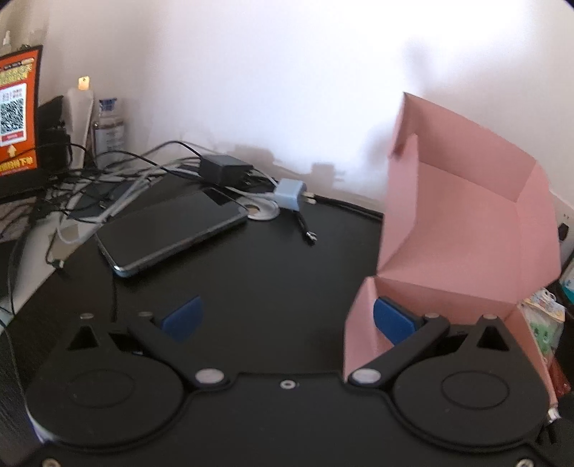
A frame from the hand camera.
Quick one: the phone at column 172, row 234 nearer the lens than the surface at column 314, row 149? Yes
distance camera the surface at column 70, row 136 Around 34.4 cm
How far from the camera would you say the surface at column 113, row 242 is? Around 21.8 cm
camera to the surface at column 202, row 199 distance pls Around 31.7 cm
